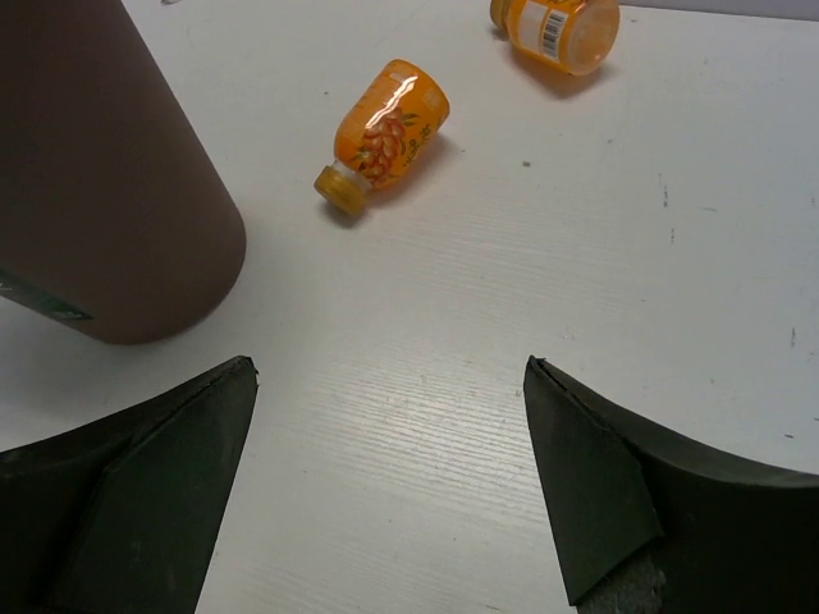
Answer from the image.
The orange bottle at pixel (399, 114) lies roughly 27.9 cm from the fingertips.
